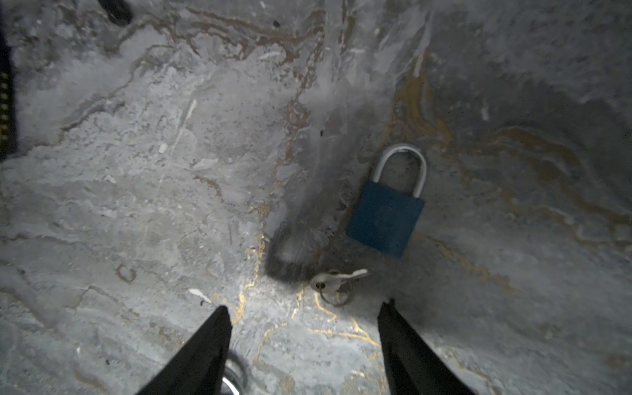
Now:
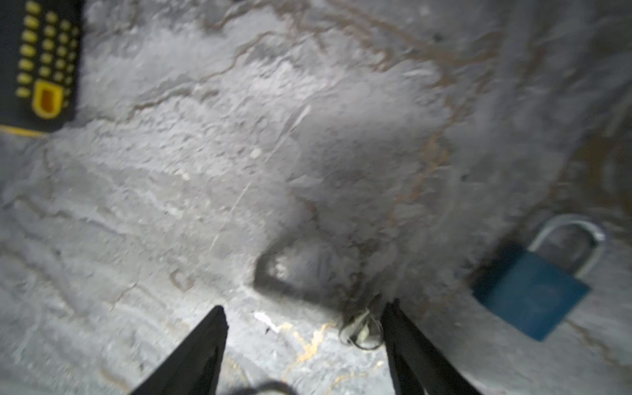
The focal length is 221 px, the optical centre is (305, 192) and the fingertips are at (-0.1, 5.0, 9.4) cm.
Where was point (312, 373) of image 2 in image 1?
[245, 333]
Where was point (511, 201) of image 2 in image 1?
[361, 145]
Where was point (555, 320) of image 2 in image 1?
[407, 237]
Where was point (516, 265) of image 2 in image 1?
[363, 196]
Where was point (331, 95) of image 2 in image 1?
[210, 87]
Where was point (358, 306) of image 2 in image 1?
[268, 263]
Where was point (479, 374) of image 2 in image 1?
[374, 302]
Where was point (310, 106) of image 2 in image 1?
[196, 99]
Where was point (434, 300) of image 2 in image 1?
[324, 244]
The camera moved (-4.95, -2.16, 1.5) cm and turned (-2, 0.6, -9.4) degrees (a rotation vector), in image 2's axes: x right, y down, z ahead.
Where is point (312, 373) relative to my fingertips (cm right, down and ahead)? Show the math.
In image 1: (245, 333)
Lens distortion: small
Without the rotation = (245, 333) rotated by (2, -0.6, 9.4) degrees = (223, 311)
Parallax in x = 223 - 312 = -89 px
Pixels from centre = 223 - 305 = -82 px
Depth = (focal length * move right - pixels from centre * move ahead) / parallax = (221 * (-4.95) - (-82) * 1.5) / (-89) = (-1093.95 - (-123)) / (-89) = -970.95 / (-89) = 10.9 cm
Right of the camera ~ 0.4 cm
Down from the camera ~ 8.4 cm
Offset = (right, down, depth) - fingertips = (0.4, 8.4, 10.9) - (-0.1, 5.0, 9.4) = (0.5, 3.4, 1.5) cm
Between the fingers? no
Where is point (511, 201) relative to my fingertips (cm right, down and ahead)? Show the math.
In image 1: (361, 145)
Lens distortion: small
Without the rotation = (361, 145) rotated by (2, -0.6, 9.4) degrees = (367, 147)
Parallax in x = 367 - 511 = -144 px
Pixels from centre = 367 - 305 = 62 px
Depth = (focal length * move right - pixels from centre * move ahead) / parallax = (221 * (-4.95) - 62 * 1.5) / (-144) = (-1093.95 - 93) / (-144) = -1186.95 / (-144) = 8.2 cm
Right of the camera = (x - centre x) * depth / focal length = (511 - 305) * 8.2 / 221 = 7.6 cm
Down from the camera = (y - centre y) * depth / focal length = (201 - 192) * 8.2 / 221 = 0.3 cm
Offset = (right, down, depth) - fingertips = (7.6, 0.3, 8.2) - (-0.1, 5.0, 9.4) = (7.7, -4.7, -1.2) cm
Between the fingers? no
